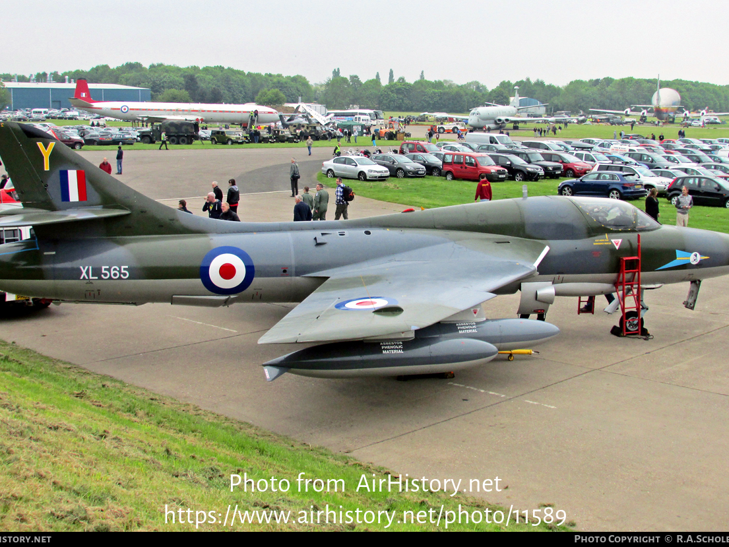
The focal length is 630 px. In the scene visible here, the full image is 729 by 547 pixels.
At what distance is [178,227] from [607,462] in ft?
28.4

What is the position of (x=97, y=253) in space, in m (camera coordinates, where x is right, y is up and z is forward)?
(-4.94, 0.37, 11.59)

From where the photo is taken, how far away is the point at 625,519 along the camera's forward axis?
6.57 meters

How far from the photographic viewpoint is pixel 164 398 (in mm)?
9935

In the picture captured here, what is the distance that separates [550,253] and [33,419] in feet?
31.7

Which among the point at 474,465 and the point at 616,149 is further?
the point at 616,149

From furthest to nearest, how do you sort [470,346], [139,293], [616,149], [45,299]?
1. [616,149]
2. [45,299]
3. [139,293]
4. [470,346]

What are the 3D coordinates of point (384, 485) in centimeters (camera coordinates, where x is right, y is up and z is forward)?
(24, -246, 723)

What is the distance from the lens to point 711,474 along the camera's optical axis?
7.58 metres

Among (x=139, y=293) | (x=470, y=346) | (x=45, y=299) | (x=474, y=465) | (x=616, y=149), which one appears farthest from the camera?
(x=616, y=149)

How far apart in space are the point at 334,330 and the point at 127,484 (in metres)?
3.82

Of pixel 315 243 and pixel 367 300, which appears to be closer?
pixel 367 300

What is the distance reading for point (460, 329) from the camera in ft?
34.1

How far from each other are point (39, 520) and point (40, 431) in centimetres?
222

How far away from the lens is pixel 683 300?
16065 millimetres

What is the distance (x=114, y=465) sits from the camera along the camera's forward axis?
20.9ft

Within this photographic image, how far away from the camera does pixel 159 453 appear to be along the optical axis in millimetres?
7187

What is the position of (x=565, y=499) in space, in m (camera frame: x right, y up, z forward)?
(2.26, -2.53, 7.03)

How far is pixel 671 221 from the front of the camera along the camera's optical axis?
88.1 ft

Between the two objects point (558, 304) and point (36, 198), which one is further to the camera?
point (558, 304)

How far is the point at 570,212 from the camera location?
13.2 meters

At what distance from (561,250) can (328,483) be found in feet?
25.8

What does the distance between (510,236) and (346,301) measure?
4.43 metres
